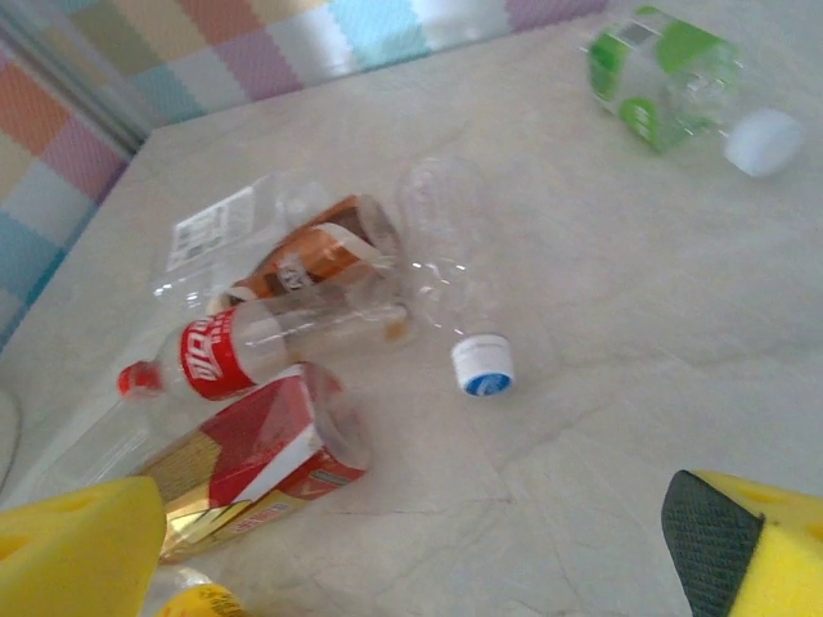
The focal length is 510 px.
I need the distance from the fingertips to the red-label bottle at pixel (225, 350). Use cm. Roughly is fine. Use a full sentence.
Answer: From the fingertips, the distance to the red-label bottle at pixel (225, 350) comes to 26 cm.
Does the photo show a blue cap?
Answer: yep
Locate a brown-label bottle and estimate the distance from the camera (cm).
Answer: (309, 257), 35 cm
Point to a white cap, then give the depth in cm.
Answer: (761, 139), 26 cm
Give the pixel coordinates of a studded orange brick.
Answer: I don't see a studded orange brick.
